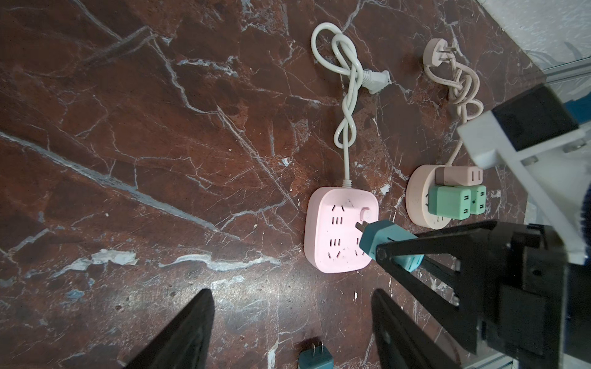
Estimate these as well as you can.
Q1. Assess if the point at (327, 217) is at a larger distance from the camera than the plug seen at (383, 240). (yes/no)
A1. yes

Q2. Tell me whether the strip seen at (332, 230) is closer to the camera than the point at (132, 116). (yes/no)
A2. no

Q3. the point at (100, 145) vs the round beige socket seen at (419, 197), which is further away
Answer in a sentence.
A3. Between the round beige socket seen at (419, 197) and the point at (100, 145), the one that lies farther from the camera is the round beige socket seen at (419, 197).

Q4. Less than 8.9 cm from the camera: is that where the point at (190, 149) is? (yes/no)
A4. no

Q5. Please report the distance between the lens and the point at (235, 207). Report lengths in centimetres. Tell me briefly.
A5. The point at (235, 207) is at a depth of 22.7 cm.

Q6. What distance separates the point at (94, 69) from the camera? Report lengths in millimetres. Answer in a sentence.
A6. The point at (94, 69) lies at roughly 170 mm from the camera.

